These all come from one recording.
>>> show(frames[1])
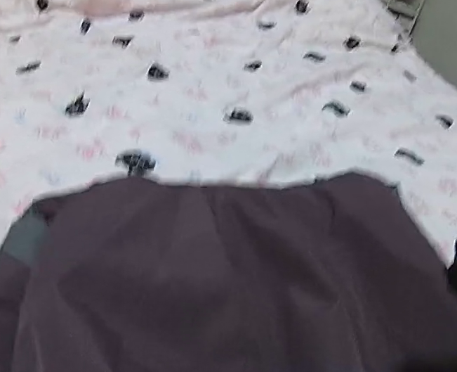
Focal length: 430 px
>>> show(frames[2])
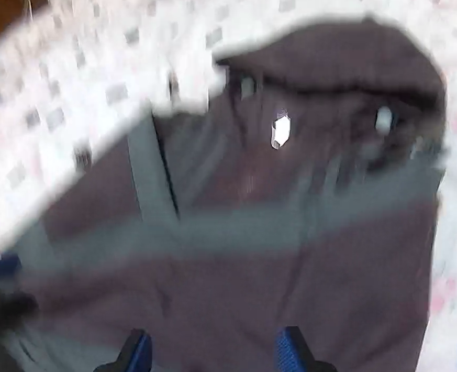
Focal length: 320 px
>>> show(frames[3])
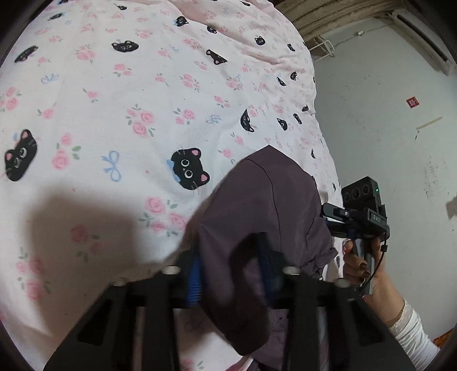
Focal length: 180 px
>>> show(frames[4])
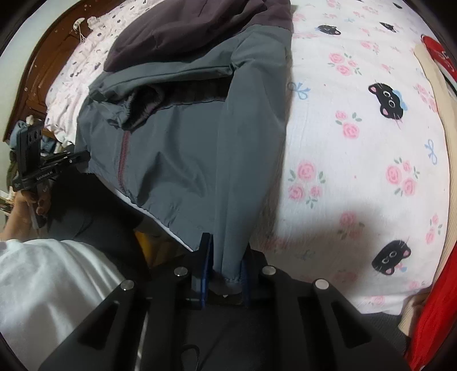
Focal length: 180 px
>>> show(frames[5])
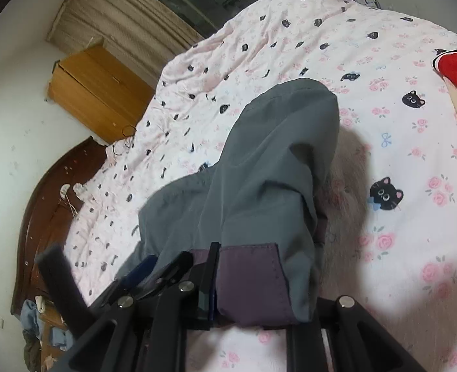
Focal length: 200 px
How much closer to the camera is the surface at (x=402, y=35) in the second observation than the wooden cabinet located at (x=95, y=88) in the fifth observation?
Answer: 109.2 cm
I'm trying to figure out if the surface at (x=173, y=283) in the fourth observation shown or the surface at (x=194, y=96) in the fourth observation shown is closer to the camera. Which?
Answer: The surface at (x=173, y=283) in the fourth observation shown
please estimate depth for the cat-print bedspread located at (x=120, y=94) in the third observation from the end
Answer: Approximately 10.0 cm
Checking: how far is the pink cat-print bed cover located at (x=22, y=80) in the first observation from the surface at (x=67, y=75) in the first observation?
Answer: Approximately 5.6 cm
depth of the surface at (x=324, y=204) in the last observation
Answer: Approximately 16.3 cm
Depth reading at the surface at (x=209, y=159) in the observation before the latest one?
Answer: Approximately 13.4 cm
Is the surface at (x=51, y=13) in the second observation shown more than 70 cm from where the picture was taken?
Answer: Yes
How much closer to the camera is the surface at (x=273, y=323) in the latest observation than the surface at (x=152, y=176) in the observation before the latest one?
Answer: 9.5 cm
